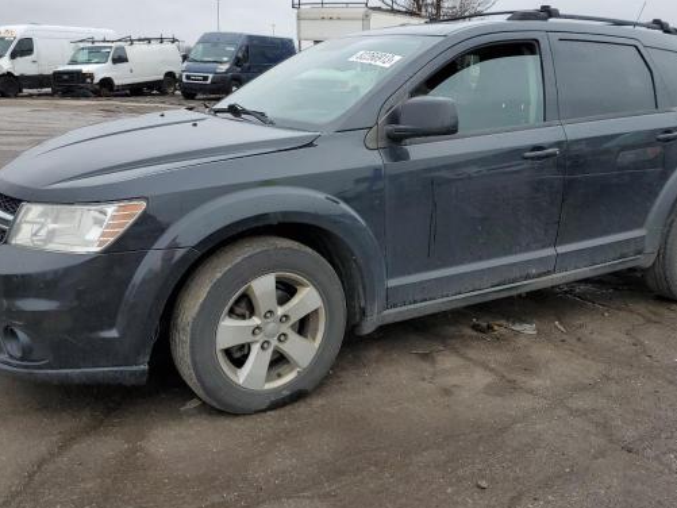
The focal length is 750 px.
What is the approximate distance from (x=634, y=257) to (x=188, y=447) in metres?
2.84

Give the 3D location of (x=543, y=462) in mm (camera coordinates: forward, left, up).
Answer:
(2884, -792, -804)

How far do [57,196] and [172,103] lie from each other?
21.2 meters

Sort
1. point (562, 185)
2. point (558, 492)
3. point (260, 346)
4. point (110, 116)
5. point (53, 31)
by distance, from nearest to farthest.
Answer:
point (558, 492), point (260, 346), point (562, 185), point (110, 116), point (53, 31)

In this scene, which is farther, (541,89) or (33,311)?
(541,89)

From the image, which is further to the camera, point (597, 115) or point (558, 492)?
point (597, 115)

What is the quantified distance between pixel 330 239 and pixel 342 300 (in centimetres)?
28

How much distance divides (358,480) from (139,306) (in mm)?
1055

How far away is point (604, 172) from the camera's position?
4.07m

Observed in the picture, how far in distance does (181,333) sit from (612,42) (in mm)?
2993

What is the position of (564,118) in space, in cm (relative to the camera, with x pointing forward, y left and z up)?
(396, -121, 73)

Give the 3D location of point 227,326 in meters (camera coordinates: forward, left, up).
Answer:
(3.06, 0.45, -0.29)

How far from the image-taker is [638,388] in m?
3.55

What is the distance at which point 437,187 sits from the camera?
138 inches

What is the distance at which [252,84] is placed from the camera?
14.7 feet

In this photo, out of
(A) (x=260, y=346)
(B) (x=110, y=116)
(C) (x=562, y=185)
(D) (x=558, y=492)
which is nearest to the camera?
(D) (x=558, y=492)

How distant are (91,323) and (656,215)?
3223 millimetres

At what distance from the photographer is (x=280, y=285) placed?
323 centimetres

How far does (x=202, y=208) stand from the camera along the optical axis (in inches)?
116

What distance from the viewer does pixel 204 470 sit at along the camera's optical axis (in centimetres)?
281

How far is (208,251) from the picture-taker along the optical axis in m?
3.11

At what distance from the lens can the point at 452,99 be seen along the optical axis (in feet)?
11.7

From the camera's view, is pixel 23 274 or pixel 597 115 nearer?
pixel 23 274
